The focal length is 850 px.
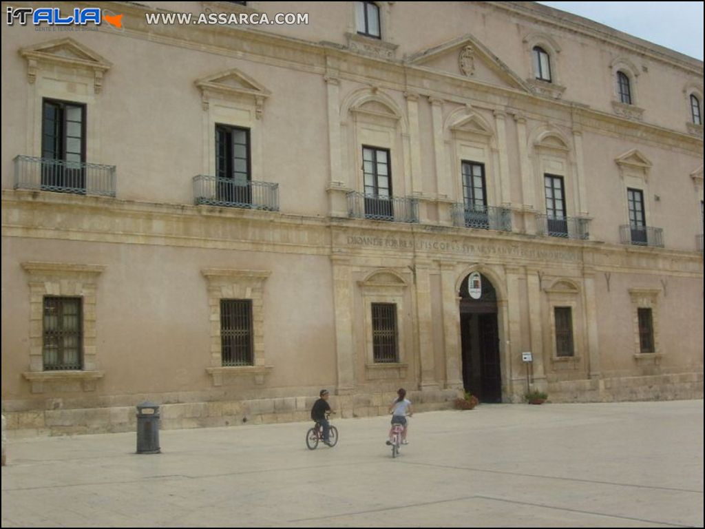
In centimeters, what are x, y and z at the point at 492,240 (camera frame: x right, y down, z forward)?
(438, -76, 2670)

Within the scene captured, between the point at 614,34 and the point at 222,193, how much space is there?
18609mm

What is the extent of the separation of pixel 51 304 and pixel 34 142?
359cm

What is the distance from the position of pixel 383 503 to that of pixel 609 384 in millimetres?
22066

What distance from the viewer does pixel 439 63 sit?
2666 centimetres

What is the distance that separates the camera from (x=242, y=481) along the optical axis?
1111 cm

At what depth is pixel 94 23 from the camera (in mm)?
20031

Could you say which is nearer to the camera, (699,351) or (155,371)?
(155,371)

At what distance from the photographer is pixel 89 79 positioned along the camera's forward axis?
780 inches

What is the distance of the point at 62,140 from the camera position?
64.0 feet

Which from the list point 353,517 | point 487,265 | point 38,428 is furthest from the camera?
point 487,265

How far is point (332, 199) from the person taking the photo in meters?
23.4

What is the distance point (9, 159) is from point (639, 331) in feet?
73.6

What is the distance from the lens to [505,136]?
1106 inches

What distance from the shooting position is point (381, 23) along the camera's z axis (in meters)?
25.6

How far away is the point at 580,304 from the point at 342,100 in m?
11.2

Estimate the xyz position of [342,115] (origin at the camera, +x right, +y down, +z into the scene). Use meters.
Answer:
(-0.28, -4.21, 24.14)

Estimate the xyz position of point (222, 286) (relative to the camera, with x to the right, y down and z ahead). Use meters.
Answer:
(-3.23, 0.55, 21.17)

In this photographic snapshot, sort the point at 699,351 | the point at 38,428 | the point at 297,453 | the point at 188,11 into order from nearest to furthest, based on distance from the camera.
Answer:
the point at 297,453 < the point at 38,428 < the point at 188,11 < the point at 699,351

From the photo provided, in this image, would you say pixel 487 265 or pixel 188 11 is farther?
pixel 487 265

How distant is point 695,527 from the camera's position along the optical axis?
7.68m

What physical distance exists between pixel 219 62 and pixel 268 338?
7191mm

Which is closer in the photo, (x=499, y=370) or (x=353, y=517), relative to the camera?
(x=353, y=517)
